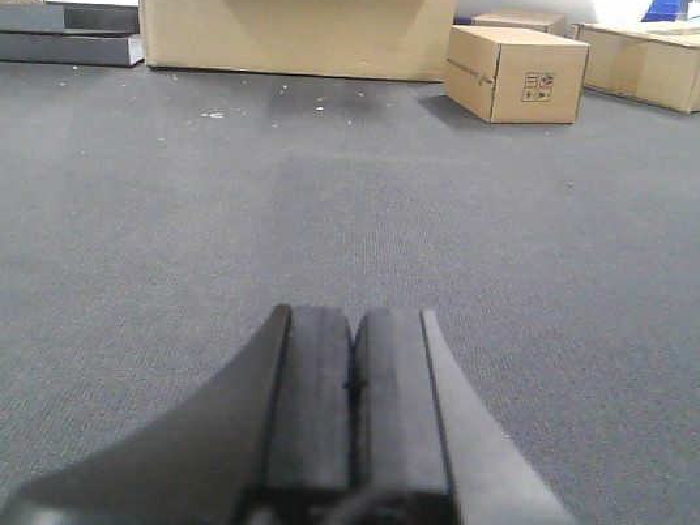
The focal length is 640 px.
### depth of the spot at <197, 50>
I'd say 86.1 cm.

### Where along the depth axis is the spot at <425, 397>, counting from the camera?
That's 9.4 cm.

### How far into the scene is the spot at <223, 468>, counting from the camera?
Looks like 7.2 cm.

